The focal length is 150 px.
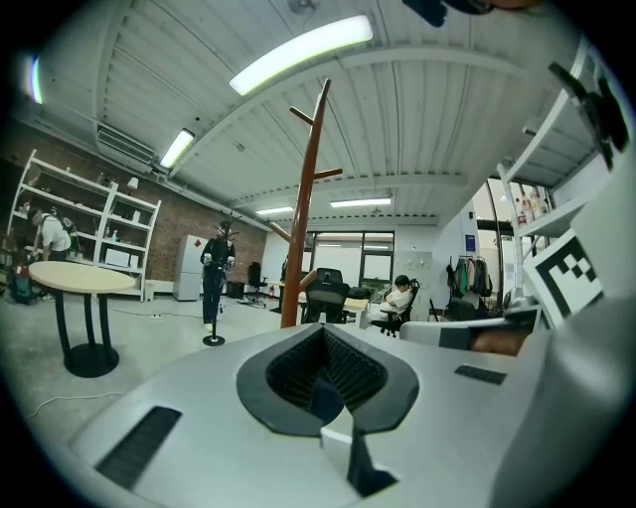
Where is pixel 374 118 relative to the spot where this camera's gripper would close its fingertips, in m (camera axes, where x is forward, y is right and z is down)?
(1.208, 0.630, -1.591)

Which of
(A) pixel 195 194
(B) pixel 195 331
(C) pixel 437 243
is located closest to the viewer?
(B) pixel 195 331

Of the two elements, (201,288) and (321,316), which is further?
(201,288)

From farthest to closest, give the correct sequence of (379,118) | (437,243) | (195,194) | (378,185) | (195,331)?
(437,243) > (195,194) > (378,185) > (195,331) > (379,118)

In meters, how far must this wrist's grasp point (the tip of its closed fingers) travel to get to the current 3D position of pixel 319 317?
1.629

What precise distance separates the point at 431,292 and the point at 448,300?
0.488 meters

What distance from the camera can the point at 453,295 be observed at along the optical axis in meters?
2.719

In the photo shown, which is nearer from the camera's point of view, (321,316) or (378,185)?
(321,316)

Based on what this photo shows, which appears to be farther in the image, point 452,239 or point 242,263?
point 242,263

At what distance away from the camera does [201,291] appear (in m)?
3.191

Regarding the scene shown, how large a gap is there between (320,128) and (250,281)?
15.655 feet

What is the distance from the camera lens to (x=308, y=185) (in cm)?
32.3

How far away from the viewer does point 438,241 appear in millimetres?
3330

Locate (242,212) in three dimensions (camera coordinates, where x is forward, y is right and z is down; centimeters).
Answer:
(416.2, -226.7, -119.4)

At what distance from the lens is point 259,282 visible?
15.479 ft

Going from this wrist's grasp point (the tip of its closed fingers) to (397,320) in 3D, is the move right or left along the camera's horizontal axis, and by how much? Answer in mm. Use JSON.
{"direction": "right", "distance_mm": 1112}

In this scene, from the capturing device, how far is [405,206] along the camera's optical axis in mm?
3202

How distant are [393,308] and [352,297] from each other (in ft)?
2.019

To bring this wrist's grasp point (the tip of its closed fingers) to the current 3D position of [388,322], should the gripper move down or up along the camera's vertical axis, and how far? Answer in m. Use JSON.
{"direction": "down", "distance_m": 0.926}

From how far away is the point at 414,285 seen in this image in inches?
79.24

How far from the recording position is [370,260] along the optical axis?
4.149 metres

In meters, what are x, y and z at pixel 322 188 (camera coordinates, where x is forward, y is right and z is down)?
(2.739, 0.079, -1.237)

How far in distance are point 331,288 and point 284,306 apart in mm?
1348

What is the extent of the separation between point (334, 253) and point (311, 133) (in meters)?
4.283

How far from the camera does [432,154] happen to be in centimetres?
157.1

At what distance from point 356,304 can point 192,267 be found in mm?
3456

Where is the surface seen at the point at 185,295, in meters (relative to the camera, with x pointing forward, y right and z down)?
(2.593, -2.921, 0.945)
